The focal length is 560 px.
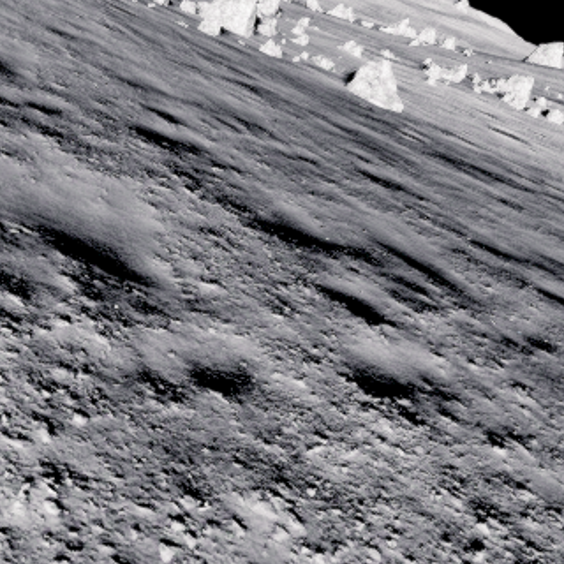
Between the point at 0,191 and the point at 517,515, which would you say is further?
the point at 0,191

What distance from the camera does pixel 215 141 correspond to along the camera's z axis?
24.5ft

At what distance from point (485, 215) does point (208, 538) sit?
9.13 meters

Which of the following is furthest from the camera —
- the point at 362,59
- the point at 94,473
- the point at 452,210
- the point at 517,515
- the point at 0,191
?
the point at 362,59

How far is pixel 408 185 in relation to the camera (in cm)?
995

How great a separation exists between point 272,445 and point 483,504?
137cm

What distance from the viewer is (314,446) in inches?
131

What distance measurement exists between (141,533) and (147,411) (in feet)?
2.25

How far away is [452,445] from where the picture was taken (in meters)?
3.99

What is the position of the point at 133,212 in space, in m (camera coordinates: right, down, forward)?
(-1.30, -0.61, 4.72)

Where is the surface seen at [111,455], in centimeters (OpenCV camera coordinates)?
(-81, 81, 261)

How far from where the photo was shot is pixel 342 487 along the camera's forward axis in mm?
3172

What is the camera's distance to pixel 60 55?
308 inches

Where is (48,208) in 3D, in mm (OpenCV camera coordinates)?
(-1819, -571, 4150)

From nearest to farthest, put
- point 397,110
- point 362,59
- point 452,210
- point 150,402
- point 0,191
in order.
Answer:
point 150,402 < point 0,191 < point 452,210 < point 397,110 < point 362,59

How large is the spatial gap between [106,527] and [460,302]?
4.83m

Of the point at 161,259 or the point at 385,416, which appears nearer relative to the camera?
the point at 385,416

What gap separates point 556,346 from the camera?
253 inches

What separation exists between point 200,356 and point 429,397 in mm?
1823

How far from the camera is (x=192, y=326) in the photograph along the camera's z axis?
3.74m

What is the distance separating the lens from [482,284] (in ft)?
23.4

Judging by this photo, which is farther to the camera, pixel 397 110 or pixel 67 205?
pixel 397 110

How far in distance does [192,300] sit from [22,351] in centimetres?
138
